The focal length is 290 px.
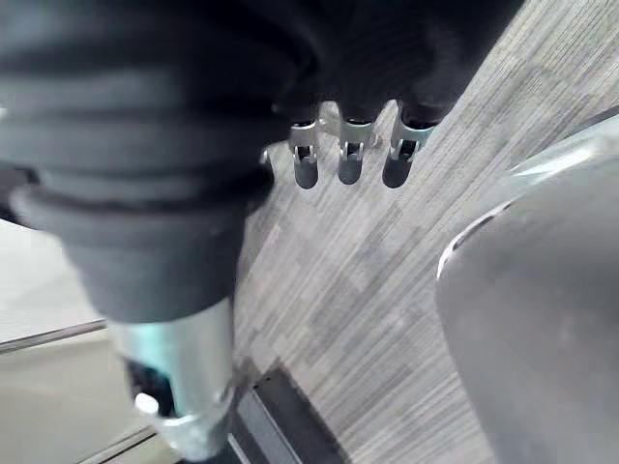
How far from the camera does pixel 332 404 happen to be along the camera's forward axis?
787mm

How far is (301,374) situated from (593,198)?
82.7 centimetres

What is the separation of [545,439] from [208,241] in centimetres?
13.4

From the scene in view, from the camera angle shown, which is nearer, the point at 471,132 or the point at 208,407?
the point at 208,407

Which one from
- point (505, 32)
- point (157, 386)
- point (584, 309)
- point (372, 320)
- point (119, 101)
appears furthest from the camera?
point (372, 320)

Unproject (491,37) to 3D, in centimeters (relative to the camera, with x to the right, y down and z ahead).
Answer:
(4.7, -5.1, 7.2)

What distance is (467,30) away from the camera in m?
0.07

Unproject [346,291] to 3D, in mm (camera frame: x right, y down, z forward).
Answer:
(114, 122, 732)

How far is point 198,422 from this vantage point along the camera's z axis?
73mm

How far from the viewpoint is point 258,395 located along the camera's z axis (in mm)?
785

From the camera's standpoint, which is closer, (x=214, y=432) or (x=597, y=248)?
(x=214, y=432)

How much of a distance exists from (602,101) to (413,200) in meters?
0.31

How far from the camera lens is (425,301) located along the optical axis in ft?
2.04

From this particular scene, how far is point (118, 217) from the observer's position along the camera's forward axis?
0.05 metres

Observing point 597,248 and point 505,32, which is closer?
point 597,248

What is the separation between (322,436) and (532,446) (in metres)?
0.84

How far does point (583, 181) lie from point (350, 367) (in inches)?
27.45

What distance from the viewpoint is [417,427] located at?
0.65 metres

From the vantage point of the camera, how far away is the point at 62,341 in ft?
3.63

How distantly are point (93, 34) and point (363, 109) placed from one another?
0.256 ft

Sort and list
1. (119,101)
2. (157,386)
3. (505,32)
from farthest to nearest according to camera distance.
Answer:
(505,32)
(157,386)
(119,101)

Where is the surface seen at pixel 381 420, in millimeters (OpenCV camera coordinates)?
(193, 426, 704)

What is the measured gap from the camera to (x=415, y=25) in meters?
0.06
